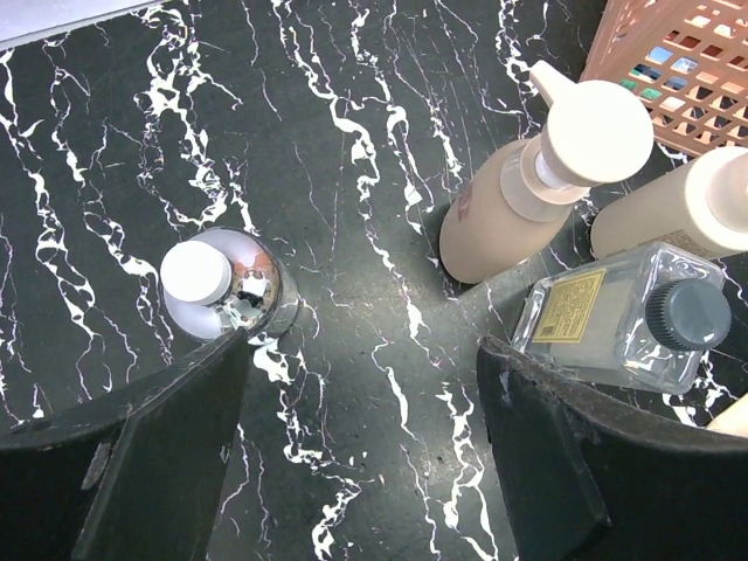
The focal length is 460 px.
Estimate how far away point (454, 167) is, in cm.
41.2
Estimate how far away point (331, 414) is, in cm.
37.9
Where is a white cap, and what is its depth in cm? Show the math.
Pixel: (195, 271)
Opposite edges: (164, 257), (227, 289)
Apparent span = sqrt((227 - 164)^2 + (289 - 257)^2) = 71 px
Physical span: about 3.4 cm
Depth = focal length * physical span / apparent span = 460 * 3.4 / 71 = 22.0 cm
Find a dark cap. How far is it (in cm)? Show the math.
Pixel: (690, 316)
Opposite edges: (688, 279), (688, 350)
Apparent span = 350 - 279 = 71 px
Physical span: about 3.4 cm
Depth = focal length * physical span / apparent span = 460 * 3.4 / 71 = 22.0 cm
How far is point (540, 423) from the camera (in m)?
0.093
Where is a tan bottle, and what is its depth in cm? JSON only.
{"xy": [516, 205], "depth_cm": 25.8}
